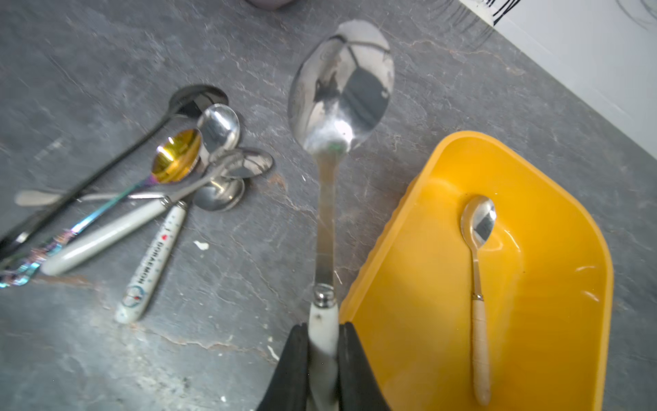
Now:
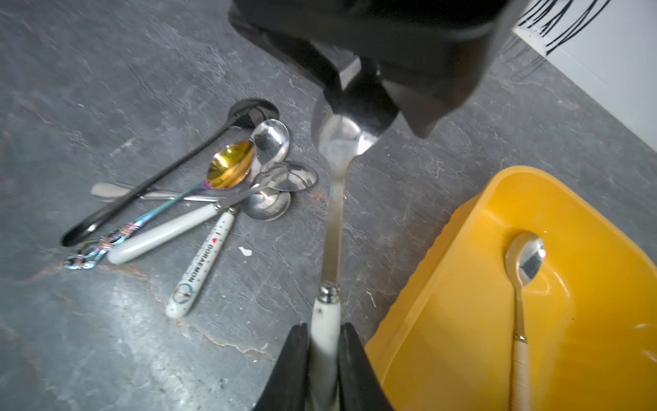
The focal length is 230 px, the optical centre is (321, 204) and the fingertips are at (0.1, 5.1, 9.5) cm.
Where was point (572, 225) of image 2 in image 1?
[516, 184]
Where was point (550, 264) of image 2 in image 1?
[501, 224]
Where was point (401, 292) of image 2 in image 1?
[363, 265]
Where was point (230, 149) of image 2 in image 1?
[173, 140]
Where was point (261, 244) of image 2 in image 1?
[218, 236]
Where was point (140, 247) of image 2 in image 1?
[81, 254]
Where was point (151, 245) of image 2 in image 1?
[93, 250]
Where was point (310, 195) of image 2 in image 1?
[267, 180]
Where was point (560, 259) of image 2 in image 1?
[509, 218]
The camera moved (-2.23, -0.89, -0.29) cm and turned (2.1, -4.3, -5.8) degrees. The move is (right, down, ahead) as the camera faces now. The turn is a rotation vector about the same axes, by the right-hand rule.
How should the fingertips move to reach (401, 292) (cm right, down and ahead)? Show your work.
In image 1: (363, 265)
Lens distortion: small
Corrected for the turn = (363, 265) rotated by (-2.1, 4.3, 5.8) degrees = (375, 280)
Parallax in x = 375 - 401 = -26 px
Pixels from centre = 375 - 321 = 54 px
Depth = (focal length * move right - pixels from centre * move ahead) / parallax = (230 * (-2.23) - 54 * (-0.29)) / (-26) = (-512.9 - (-15.66)) / (-26) = -497.24 / (-26) = 19.1 cm
Right of the camera ≈ 6.6 cm
Down from the camera ≈ 6.8 cm
From the fingertips = (right, down, depth) - fingertips = (6.6, 6.8, 19.1) - (0.1, 5.1, 9.5) = (6.5, 1.7, 9.6) cm
Would closing now pinch that exact spot? no
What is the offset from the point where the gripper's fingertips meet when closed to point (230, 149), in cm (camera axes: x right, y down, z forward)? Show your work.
In image 1: (173, 140)
Lens distortion: small
Corrected for the turn = (173, 140) rotated by (-2.1, 4.3, 5.8) degrees = (204, 139)
Parallax in x = 204 - 230 = -26 px
Pixels from centre = 204 - 321 = -117 px
Depth = (focal length * move right - pixels from centre * move ahead) / parallax = (230 * (-2.23) - (-117) * (-0.29)) / (-26) = (-512.9 - 33.93) / (-26) = -546.83 / (-26) = 21.0 cm
Right of the camera ≈ -8.3 cm
Down from the camera ≈ -4.7 cm
From the fingertips = (right, down, depth) - fingertips = (-8.3, -4.7, 21.0) - (0.1, 5.1, 9.5) = (-8.4, -9.8, 11.5) cm
Would closing now pinch that exact spot? no
